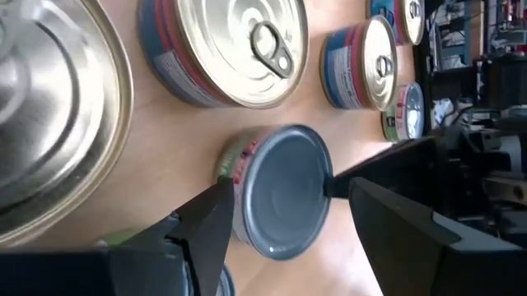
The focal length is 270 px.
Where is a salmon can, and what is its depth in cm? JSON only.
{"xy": [359, 53], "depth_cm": 22.5}
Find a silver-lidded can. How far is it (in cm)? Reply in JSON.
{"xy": [67, 91], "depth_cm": 7.9}
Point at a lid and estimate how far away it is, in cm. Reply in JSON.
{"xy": [248, 36], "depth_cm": 13.1}
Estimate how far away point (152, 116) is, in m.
0.137
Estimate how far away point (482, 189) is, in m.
0.144
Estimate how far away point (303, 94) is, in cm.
23.5
